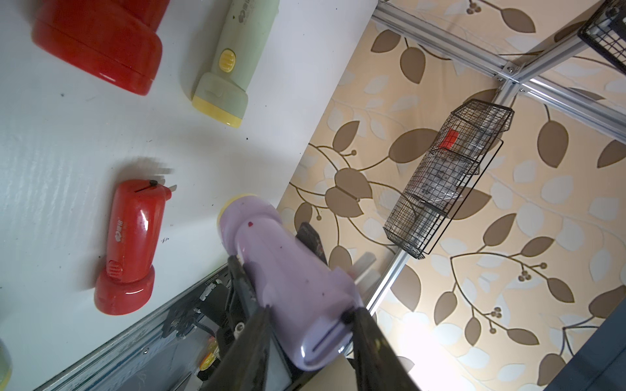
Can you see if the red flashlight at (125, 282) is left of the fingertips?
Yes.

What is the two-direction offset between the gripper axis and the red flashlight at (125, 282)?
17.4 cm to the left, 7.1 cm down.

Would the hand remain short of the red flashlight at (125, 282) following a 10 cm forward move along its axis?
No.

